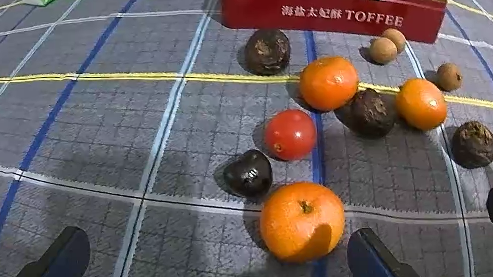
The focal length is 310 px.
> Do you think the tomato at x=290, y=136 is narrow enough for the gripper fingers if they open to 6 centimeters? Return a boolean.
true
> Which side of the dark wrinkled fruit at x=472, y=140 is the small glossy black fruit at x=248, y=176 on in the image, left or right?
left
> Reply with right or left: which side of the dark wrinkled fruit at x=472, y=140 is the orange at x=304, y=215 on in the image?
left
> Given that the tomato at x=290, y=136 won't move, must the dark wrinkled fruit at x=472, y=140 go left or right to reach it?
left
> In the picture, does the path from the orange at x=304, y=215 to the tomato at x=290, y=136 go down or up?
up
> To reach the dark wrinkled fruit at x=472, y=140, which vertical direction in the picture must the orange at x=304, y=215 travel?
up
